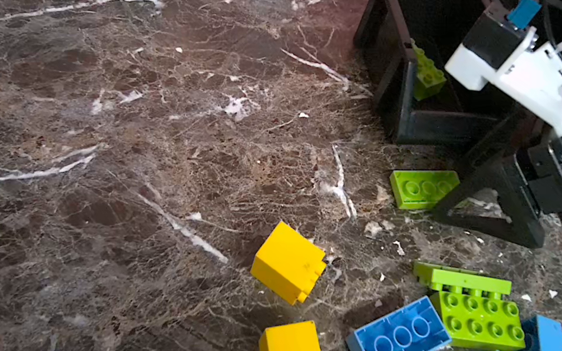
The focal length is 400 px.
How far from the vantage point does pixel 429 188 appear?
0.349 m

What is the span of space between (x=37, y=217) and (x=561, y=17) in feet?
1.785

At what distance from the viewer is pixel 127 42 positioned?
15.30 inches

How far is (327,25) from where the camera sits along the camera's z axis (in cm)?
46.4

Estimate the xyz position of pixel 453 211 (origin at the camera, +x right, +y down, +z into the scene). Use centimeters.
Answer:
(14.1, 2.7, 32.1)

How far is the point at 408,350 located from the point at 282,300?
9.3 cm

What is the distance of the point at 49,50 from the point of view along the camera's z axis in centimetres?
36.5

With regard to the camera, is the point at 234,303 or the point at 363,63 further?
the point at 363,63

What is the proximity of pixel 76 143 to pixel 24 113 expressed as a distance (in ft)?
0.164

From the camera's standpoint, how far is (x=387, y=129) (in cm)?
38.8

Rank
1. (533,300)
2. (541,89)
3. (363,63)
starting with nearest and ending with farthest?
(541,89), (533,300), (363,63)

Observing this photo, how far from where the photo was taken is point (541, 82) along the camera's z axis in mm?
268

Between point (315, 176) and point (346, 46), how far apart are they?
0.177 metres

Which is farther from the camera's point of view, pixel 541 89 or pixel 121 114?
pixel 121 114

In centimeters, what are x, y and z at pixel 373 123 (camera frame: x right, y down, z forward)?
(9.2, -4.8, 39.4)

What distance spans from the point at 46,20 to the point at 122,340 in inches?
11.52

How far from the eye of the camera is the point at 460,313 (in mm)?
284

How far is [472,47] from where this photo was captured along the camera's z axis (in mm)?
274

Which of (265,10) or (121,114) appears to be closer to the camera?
(121,114)

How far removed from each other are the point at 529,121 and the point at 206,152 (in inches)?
9.89

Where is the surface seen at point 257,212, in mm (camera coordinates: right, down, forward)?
(-19, 28, 318)

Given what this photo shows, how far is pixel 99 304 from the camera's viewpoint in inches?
10.27

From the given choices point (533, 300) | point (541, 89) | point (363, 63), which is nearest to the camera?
point (541, 89)
